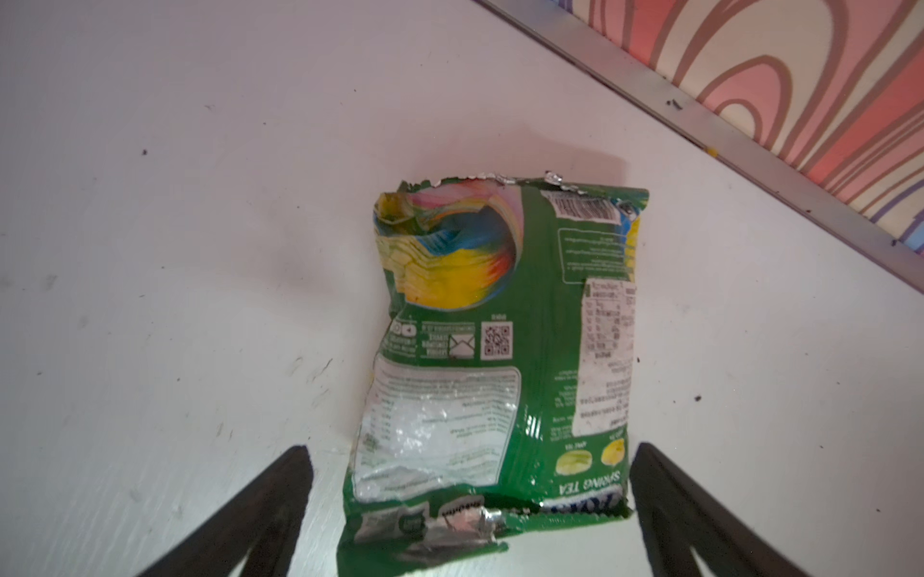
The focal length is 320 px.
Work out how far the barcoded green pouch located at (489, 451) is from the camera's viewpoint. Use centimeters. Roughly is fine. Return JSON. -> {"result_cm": 12}
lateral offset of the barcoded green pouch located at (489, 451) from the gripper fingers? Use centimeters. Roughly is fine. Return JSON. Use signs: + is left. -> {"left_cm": -1}
